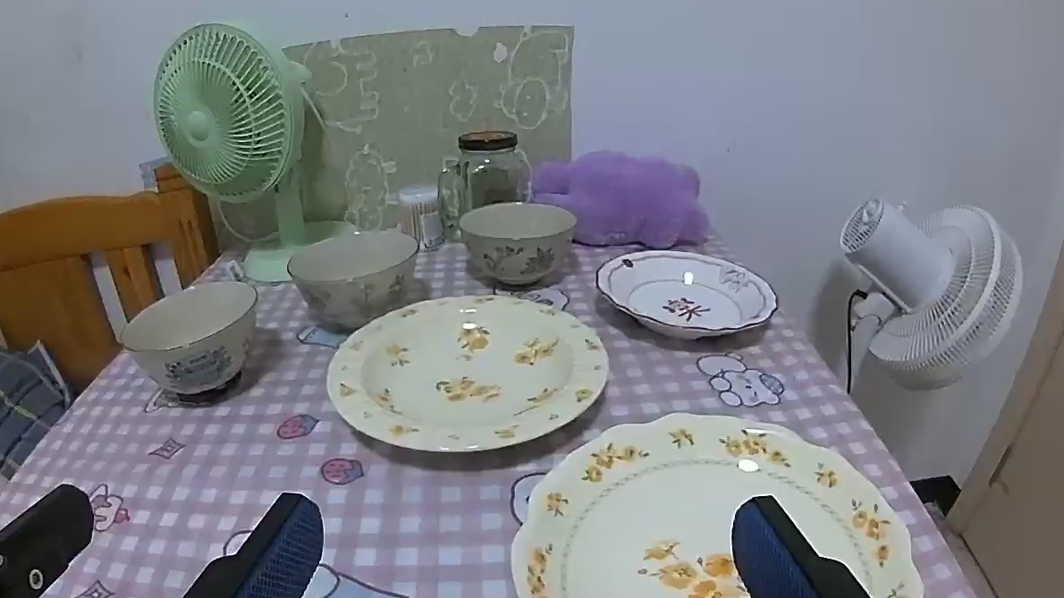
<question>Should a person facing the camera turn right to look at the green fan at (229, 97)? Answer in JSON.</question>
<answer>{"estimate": "yes"}</answer>
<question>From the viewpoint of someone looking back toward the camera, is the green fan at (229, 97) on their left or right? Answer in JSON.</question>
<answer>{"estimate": "right"}</answer>
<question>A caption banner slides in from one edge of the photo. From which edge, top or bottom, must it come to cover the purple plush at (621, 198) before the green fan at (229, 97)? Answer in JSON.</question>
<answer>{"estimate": "bottom"}</answer>
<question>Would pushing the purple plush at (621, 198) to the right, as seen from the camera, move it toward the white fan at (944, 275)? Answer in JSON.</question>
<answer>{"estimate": "yes"}</answer>
